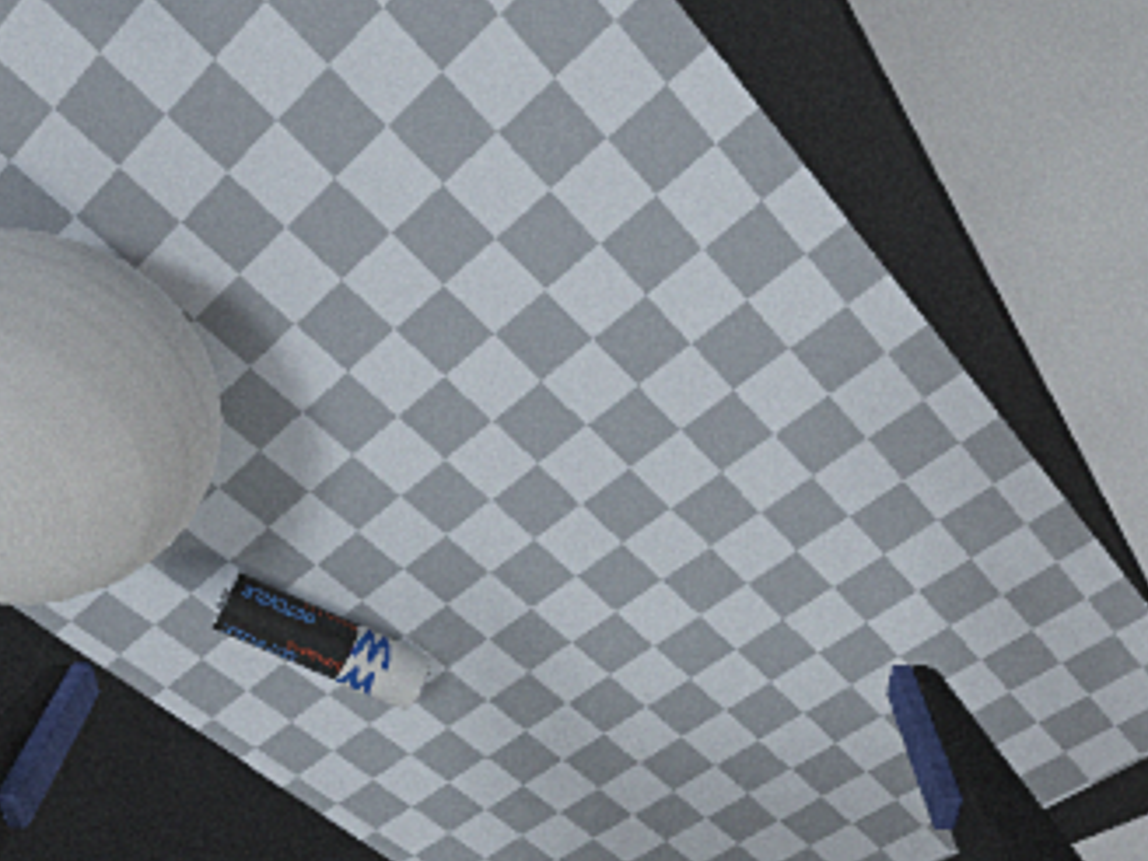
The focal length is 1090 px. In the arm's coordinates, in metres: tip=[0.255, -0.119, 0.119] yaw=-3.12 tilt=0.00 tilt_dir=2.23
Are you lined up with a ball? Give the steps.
Ball: pixel (12, 418)
Spot straight below the gripper: (523, 321)
Gap right in the picture ≈ -0.076 m
Gap up in the picture ≈ 0.011 m (measured parallel to the ground, though from here the point appears below the landing spot)
Picture right, in the arm's axes = (cos(yaw), sin(yaw)) = (cos(-3.12), sin(-3.12)) = (-1.000, -0.022)
Picture up, in the arm's axes = (-sin(yaw), cos(yaw)) = (0.022, -1.000)
Move = gap right × picture right + gap up × picture up = -0.076 × (-1.000, -0.022) + 0.011 × (0.022, -1.000) = (0.076, -0.009) m
New position = tip + move = (0.255, -0.119) + (0.076, -0.009) = (0.331, -0.128) m
Distance to move = √(0.076² + (-0.009)²) = 0.077 m
Lined up (within 0.02 m)? 0.077 ≥ 0.02, so no
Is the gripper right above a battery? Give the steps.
Battery: pixel (320, 642)
Spot straight below the gripper: (523, 321)
Gap right in the picture ≈ -0.049 m
Gap up in the picture ≈ -0.074 m
Picture right, in the arm's axes = (cos(yaw), sin(yaw)) = (cos(-3.12), sin(-3.12)) = (-1.000, -0.022)
Picture up, in the arm's axes = (-sin(yaw), cos(yaw)) = (0.022, -1.000)
Move = gap right × picture right + gap up × picture up = -0.049 × (-1.000, -0.022) + (-0.074) × (0.022, -1.000) = (0.047, 0.075) m
New position = tip + move = (0.255, -0.119) + (0.047, 0.075) = (0.302, -0.044) m
Distance to move = √(0.047² + 0.075²) = 0.089 m
Lined up (within 0.02 m)? 0.089 ≥ 0.02, so no
